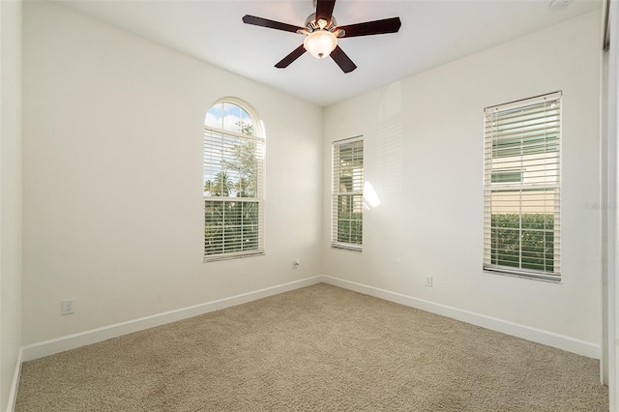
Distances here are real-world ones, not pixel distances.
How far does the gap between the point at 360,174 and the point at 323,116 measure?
1.17m

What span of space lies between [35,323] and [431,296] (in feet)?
12.0

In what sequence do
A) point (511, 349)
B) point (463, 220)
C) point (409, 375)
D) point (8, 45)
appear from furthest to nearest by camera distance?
point (463, 220) → point (511, 349) → point (409, 375) → point (8, 45)

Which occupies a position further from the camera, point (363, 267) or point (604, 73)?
point (363, 267)

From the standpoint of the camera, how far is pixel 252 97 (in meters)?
3.75

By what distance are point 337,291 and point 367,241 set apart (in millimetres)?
819

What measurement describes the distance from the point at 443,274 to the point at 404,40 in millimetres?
2426

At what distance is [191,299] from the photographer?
10.5 ft

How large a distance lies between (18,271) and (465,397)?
3098 mm

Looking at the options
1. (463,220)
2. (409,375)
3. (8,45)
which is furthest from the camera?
(463,220)

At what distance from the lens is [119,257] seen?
106 inches

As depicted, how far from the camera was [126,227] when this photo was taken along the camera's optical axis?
2.73m

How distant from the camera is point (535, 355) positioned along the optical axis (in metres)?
2.40

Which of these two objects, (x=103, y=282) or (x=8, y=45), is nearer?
(x=8, y=45)

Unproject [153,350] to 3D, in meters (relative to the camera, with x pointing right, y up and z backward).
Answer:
(-1.27, -1.18, -2.42)

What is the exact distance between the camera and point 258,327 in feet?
9.57

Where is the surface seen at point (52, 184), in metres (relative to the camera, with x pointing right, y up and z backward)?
(-2.03, 0.17, -2.35)

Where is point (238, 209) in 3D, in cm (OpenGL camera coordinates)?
(-88, -4, -369)

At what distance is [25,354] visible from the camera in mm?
2230

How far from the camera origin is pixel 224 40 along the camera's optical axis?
2834 mm

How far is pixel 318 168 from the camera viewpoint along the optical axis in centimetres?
462

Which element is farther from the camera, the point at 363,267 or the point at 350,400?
the point at 363,267

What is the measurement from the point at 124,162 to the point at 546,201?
382 cm
